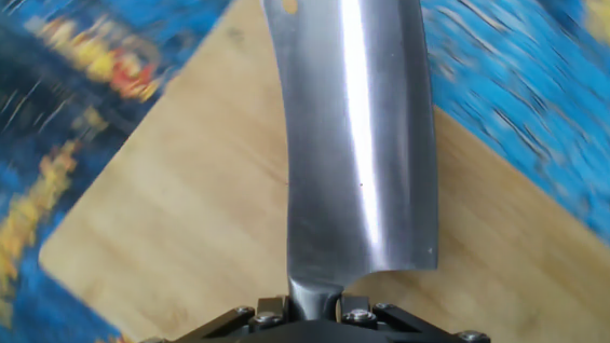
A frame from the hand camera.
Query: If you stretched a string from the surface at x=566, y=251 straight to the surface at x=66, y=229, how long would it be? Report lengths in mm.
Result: 313 millimeters
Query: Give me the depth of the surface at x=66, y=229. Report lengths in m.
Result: 0.313 meters
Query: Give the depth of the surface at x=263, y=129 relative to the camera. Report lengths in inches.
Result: 12.0 inches
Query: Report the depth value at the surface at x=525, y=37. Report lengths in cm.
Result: 31.0 centimeters
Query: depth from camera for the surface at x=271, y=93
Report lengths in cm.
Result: 30.4 centimeters
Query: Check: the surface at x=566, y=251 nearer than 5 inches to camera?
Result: nope
